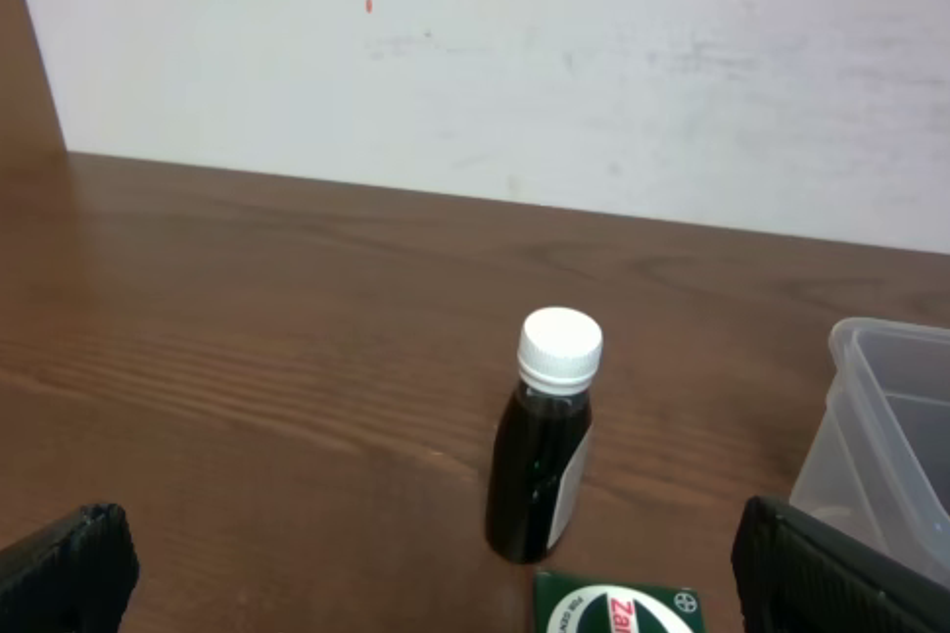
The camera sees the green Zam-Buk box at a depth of 23 centimeters.
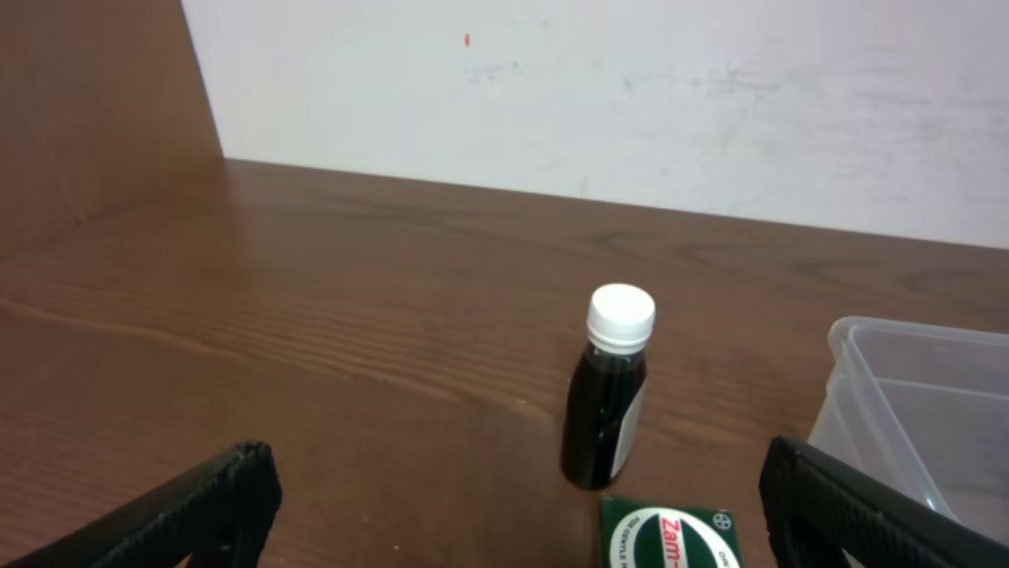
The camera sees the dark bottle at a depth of 24 centimeters.
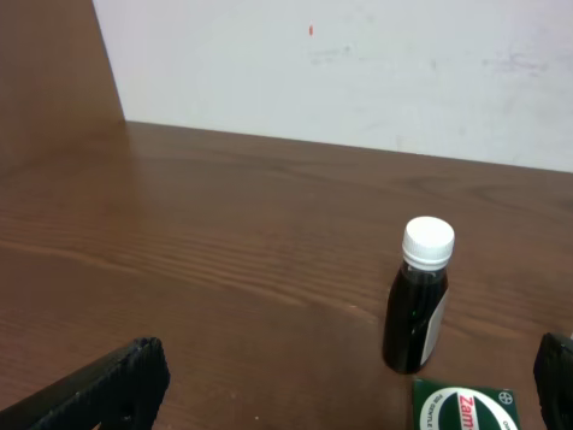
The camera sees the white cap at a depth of 23 centimeters.
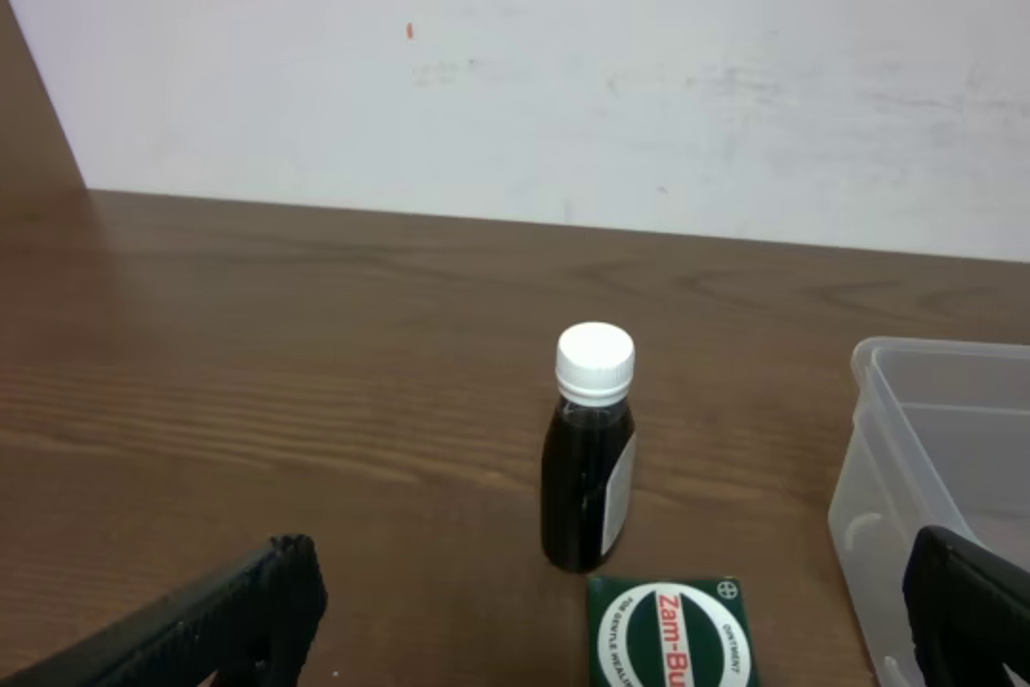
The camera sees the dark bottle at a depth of 24 centimeters.
